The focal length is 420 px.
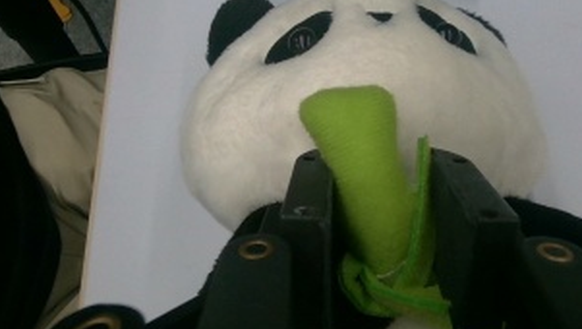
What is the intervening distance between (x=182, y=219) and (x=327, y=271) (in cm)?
16.8

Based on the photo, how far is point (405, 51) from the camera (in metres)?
0.126

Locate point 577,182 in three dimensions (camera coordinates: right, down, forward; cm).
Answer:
(15.1, 1.0, 20.6)

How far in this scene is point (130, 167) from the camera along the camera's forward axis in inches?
9.67

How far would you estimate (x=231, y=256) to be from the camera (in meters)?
0.069

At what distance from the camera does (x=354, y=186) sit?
0.092 metres

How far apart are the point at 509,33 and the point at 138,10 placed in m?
0.233

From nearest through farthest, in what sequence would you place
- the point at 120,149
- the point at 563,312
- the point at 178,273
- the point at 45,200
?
the point at 563,312, the point at 178,273, the point at 120,149, the point at 45,200

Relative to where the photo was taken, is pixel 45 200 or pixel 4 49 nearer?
pixel 45 200

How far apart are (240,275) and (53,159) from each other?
346 millimetres

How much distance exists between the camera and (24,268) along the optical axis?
1.072 ft

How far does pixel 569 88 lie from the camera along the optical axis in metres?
0.222

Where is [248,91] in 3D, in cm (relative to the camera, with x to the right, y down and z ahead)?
(-1.2, -2.0, 11.9)

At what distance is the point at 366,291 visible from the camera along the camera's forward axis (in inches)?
3.68

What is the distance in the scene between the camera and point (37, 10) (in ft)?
1.633

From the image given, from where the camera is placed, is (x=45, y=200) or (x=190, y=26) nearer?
(x=190, y=26)

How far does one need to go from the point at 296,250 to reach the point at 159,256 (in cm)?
16.9

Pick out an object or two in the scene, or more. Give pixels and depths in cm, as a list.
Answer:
- shoot (368,180): 9.1 cm
- panda (358,51): 12.7 cm
